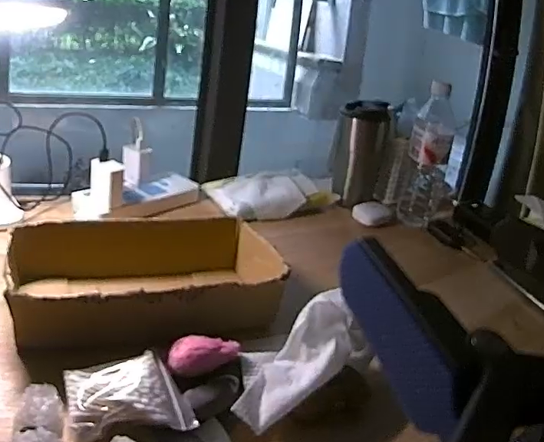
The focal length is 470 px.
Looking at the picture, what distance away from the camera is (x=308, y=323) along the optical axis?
40.5cm

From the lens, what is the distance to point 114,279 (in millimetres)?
502

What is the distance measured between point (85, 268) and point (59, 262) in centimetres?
2.9

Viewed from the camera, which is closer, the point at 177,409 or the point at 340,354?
the point at 177,409

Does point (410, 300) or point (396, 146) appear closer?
point (410, 300)

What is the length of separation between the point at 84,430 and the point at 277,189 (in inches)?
19.56

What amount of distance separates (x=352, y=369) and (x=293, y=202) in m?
0.364

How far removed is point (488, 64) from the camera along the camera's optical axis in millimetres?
1171

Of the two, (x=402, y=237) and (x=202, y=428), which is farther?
(x=402, y=237)

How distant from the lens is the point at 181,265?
53.6 cm

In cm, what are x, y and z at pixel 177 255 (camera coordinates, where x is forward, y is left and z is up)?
(53.0, 10.6, -4.1)

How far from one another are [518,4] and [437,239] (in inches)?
33.09

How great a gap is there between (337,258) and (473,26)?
5.324 feet

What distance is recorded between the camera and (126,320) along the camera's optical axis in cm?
39.3

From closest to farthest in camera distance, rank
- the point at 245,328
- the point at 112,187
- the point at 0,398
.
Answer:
the point at 0,398
the point at 245,328
the point at 112,187

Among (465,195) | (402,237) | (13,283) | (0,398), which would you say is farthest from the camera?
(465,195)

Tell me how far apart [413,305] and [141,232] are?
438 mm

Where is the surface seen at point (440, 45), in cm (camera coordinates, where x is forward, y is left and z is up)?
(214.6, -88.5, 80.2)

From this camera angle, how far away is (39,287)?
44.8cm

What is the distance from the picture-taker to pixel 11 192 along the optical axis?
567 mm

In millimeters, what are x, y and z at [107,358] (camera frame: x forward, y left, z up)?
(394, 138, -129)

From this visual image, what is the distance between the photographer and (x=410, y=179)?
747 millimetres

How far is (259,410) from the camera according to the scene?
1.118ft
